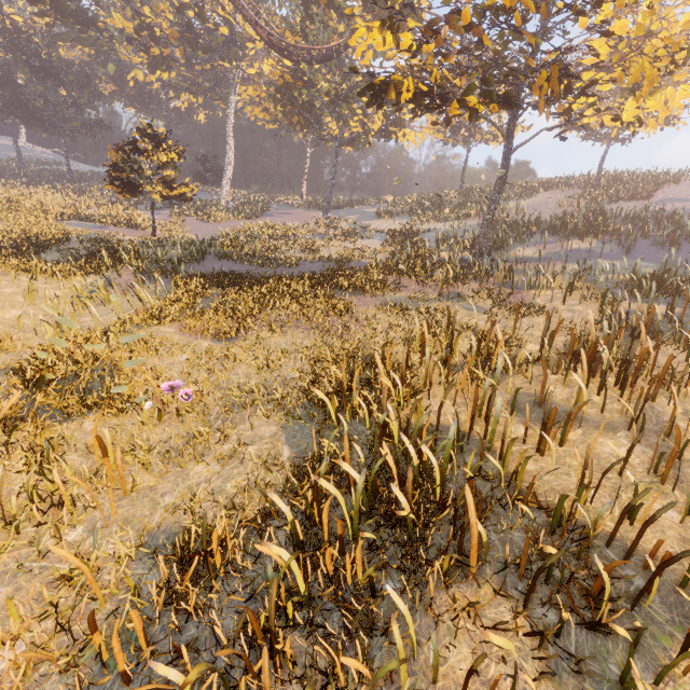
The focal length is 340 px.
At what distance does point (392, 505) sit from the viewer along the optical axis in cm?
496

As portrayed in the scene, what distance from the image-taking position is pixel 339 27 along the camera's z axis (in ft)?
95.1

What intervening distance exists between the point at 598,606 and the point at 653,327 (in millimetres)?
9107

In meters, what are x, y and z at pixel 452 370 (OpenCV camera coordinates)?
(2.53, 0.60, 8.14)

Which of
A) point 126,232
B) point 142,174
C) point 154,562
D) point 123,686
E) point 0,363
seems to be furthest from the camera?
point 126,232

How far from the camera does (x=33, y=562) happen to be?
14.4 ft

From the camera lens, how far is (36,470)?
567 cm

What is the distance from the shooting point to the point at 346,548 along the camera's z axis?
14.6ft

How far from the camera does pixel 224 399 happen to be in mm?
7934

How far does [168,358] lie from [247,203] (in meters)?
45.3

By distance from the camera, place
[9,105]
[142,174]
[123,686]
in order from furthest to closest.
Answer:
[9,105] → [142,174] → [123,686]

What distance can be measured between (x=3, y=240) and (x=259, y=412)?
993 inches

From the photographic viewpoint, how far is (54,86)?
4812cm

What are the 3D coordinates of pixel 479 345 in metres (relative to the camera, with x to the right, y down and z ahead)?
(3.27, 0.01, 8.41)

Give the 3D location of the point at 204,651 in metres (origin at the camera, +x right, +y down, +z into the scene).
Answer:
(-1.45, 3.16, 3.55)

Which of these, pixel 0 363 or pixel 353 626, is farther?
pixel 0 363

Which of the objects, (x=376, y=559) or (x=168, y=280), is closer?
(x=376, y=559)

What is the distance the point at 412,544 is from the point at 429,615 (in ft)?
2.20

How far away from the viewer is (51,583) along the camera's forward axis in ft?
13.7

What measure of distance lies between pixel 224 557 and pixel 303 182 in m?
52.1

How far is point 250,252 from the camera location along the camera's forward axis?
2031 cm

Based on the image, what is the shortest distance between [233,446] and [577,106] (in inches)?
709

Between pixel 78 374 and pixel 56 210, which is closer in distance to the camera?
pixel 78 374
